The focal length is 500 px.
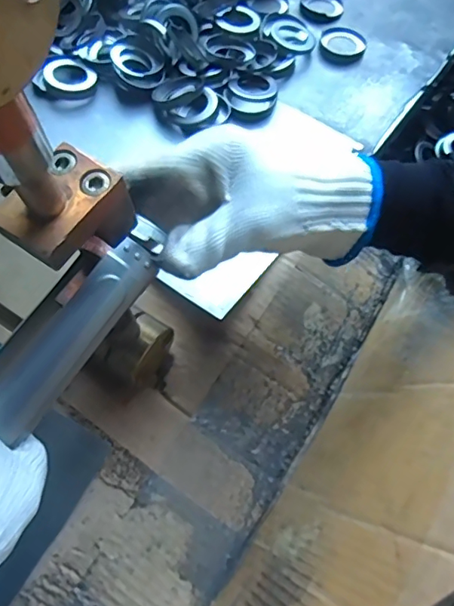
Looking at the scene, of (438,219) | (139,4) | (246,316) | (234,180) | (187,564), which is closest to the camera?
(234,180)

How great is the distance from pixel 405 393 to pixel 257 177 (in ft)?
0.581

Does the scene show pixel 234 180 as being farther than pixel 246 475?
No

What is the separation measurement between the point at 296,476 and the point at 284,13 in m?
0.515

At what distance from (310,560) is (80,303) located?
0.204m

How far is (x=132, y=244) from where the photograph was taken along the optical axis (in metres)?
0.277

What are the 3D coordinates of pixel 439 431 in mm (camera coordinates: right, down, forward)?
(121, 73, 291)

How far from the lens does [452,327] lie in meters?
0.344

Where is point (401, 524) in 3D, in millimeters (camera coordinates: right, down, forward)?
(91, 115, 268)

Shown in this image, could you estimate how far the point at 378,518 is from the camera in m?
0.286

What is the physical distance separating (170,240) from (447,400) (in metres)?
0.189

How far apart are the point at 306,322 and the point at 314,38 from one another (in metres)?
0.343

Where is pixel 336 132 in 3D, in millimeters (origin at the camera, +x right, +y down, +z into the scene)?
(115, -178, 513)

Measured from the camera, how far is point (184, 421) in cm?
39.4

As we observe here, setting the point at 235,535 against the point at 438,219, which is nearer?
the point at 438,219

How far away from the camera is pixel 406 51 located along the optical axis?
55.8cm

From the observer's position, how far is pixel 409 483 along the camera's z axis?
284 millimetres

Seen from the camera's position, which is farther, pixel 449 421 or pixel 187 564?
pixel 187 564

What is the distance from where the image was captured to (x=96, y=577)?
13.61 inches

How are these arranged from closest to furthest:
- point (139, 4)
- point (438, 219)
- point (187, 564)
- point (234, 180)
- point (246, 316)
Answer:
point (234, 180)
point (438, 219)
point (187, 564)
point (246, 316)
point (139, 4)

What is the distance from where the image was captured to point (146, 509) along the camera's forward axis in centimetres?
36.6

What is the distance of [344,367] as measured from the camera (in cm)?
42.8

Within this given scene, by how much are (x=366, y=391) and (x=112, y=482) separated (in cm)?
19.8
